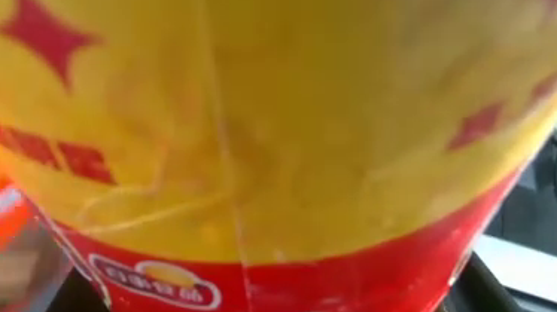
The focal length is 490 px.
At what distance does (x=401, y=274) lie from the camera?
0.06 metres

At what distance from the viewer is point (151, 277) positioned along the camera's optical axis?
0.176ft

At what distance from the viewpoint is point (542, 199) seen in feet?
1.58

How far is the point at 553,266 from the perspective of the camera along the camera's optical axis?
0.43 m

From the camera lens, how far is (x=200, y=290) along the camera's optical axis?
2.11 inches

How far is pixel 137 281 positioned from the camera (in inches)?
2.18

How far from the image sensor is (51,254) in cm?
26.2

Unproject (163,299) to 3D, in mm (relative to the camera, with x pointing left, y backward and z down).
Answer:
(14, -57, 17)

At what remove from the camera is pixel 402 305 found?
0.06 m

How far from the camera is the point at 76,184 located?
1.74 inches
